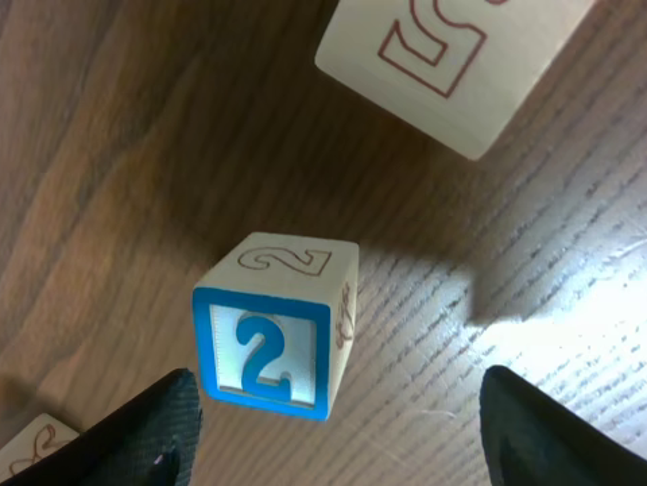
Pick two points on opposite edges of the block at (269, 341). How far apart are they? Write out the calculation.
Physical size: about 4.0 cm
Edge pixels: (262, 408), (282, 235)
Size in pixels = sqrt((282 - 262)^2 + (408 - 235)^2) = 174 px
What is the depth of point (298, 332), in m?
0.085
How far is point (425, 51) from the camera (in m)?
0.062
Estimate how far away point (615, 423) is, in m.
0.111
